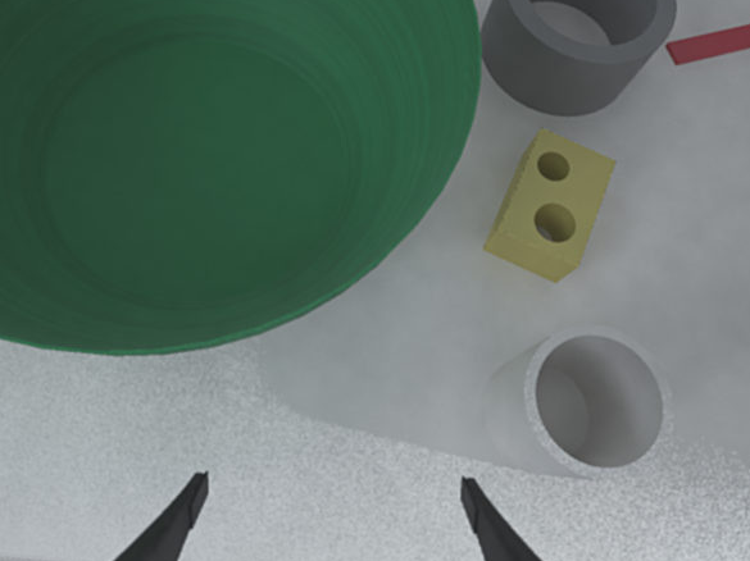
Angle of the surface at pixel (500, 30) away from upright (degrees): 0
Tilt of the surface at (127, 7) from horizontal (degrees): 59
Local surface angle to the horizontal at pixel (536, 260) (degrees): 90
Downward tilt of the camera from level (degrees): 71
